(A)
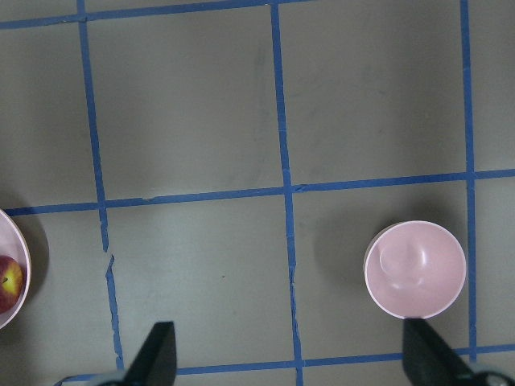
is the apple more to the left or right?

left

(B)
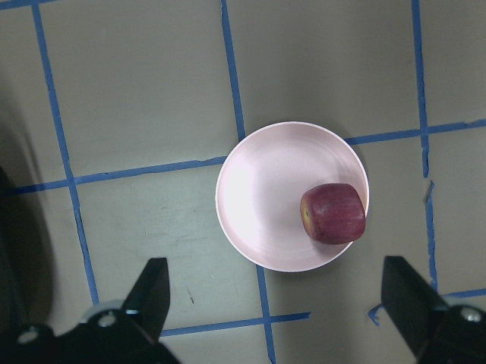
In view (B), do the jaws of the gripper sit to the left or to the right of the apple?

left

